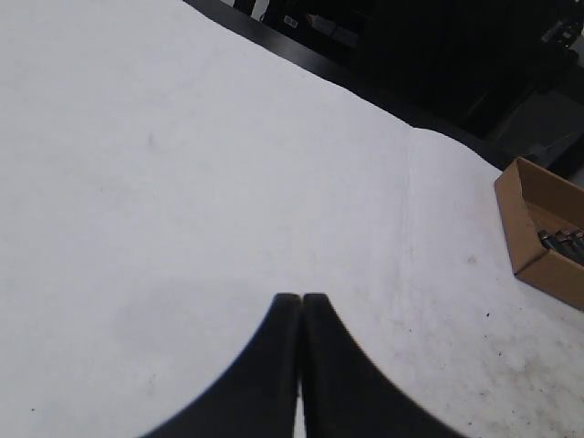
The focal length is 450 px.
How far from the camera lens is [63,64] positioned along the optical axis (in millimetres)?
353

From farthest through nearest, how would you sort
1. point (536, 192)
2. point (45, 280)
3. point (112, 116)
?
point (536, 192) → point (112, 116) → point (45, 280)

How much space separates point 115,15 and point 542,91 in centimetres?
121.9

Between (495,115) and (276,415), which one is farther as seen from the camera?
(495,115)

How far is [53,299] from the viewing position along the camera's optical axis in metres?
0.223

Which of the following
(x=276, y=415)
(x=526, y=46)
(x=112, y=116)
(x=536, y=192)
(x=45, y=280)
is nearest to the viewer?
(x=276, y=415)

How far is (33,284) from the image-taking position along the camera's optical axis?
0.224 meters

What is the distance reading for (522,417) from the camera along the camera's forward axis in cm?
29.1

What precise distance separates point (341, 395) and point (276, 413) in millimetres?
12

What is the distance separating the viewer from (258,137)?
0.393 metres

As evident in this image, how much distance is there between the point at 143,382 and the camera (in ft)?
0.698

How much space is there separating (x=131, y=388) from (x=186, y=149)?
183 millimetres

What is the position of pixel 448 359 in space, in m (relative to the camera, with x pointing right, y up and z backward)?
(0.103, -0.106, -0.300)

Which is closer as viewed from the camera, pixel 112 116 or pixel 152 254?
pixel 152 254

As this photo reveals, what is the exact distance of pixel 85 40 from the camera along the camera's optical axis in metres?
0.388

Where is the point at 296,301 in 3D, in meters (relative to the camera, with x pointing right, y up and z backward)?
(0.001, -0.025, -0.109)

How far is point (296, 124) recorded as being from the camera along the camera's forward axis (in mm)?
435

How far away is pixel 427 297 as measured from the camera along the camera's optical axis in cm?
33.5

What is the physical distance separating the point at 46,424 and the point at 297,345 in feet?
0.501

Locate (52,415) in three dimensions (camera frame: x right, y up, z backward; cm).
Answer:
(-10.0, -9.0, -18.9)

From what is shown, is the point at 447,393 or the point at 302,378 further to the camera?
the point at 447,393

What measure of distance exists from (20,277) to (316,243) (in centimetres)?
18.3

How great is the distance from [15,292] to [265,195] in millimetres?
174
